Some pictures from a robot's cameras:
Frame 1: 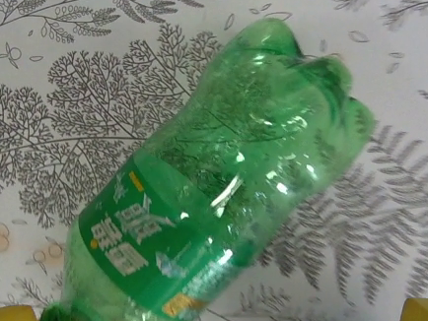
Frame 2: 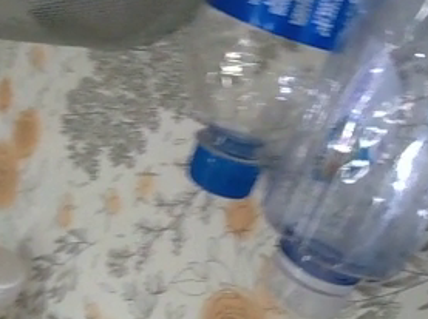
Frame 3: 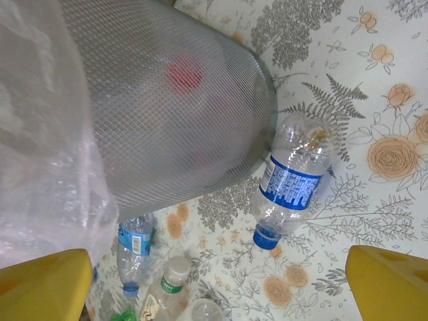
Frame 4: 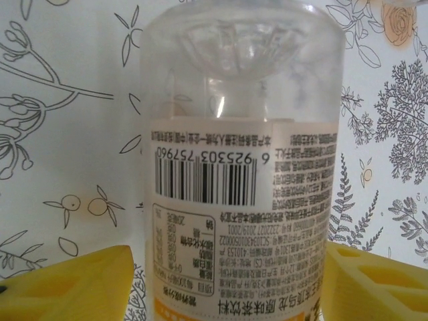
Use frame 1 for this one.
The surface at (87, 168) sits 7.2 inches from the camera.
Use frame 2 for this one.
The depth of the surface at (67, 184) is 14.6 inches.
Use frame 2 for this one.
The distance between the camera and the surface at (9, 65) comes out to 16.4 inches.
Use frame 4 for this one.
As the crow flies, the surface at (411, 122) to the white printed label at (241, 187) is 6.5 inches.
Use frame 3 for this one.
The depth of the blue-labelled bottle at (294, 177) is 9.9 inches.
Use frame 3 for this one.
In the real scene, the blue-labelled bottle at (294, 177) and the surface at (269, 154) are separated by 3.3 inches, point to point.
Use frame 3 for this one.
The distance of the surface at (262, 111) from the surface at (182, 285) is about 12.7 inches.
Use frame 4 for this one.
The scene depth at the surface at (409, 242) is 7.4 inches.
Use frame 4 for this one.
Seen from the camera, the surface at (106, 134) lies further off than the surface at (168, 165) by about 1.2 inches.
